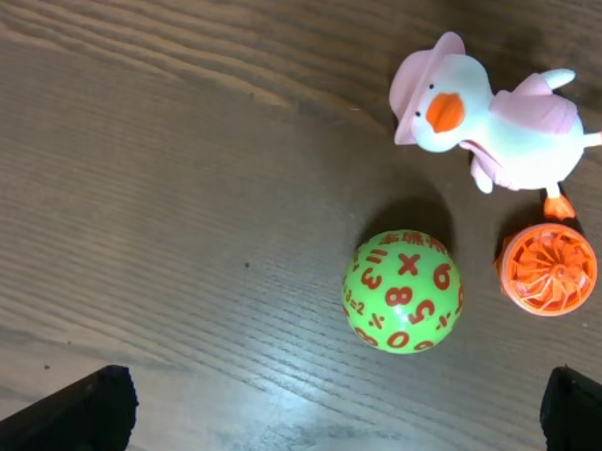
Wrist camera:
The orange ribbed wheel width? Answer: That'd be about 53 mm.
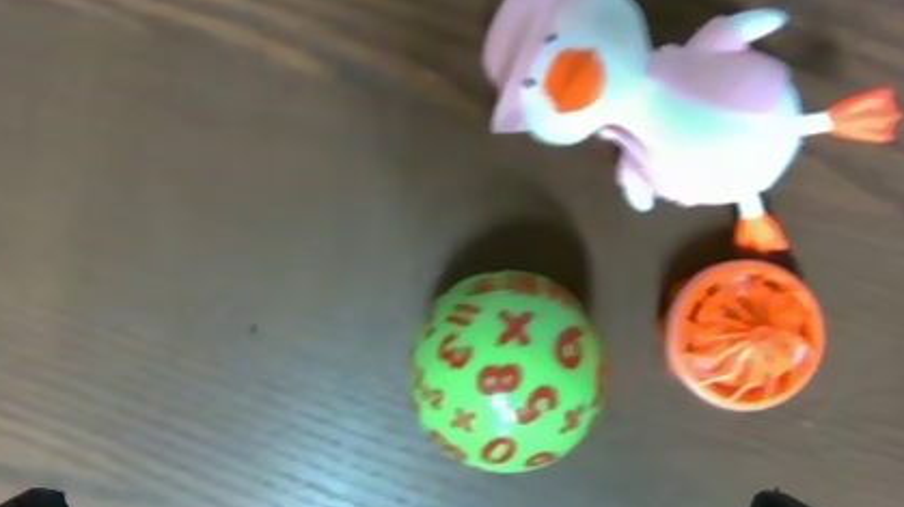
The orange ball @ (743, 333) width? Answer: That'd be about 51 mm.
